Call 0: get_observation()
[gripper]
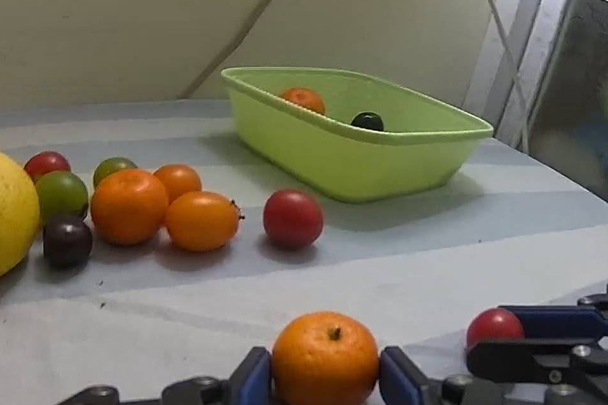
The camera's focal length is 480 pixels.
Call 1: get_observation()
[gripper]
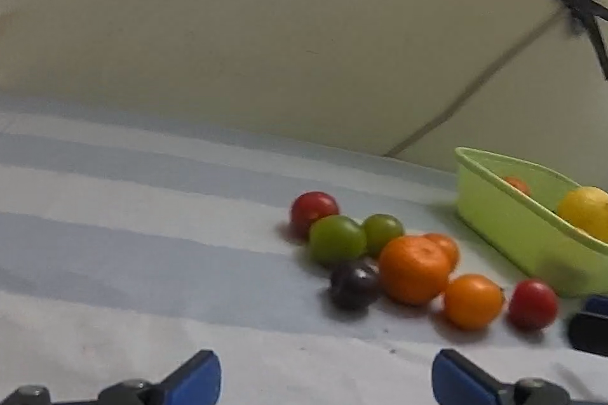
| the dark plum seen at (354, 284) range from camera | 22.9 centimetres |
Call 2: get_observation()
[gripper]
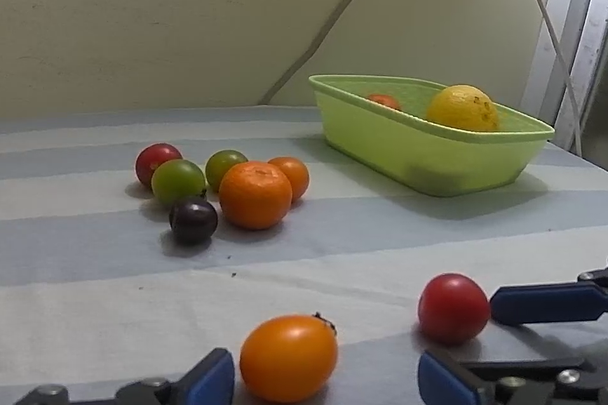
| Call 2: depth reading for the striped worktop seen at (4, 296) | 17.5 centimetres |
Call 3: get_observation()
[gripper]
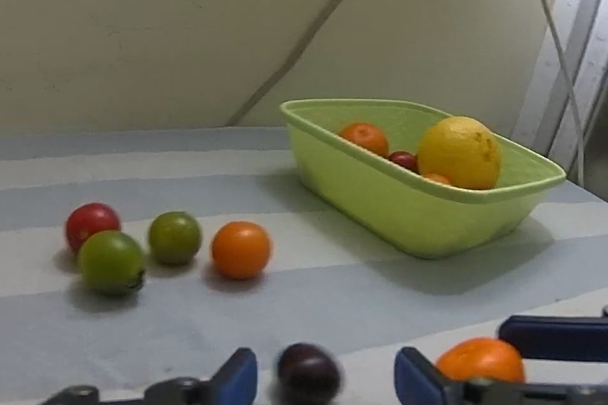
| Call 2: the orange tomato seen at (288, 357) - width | 3.3 centimetres |
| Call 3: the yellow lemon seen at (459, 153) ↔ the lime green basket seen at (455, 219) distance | 8.1 centimetres |
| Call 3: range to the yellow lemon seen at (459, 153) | 32.1 centimetres |
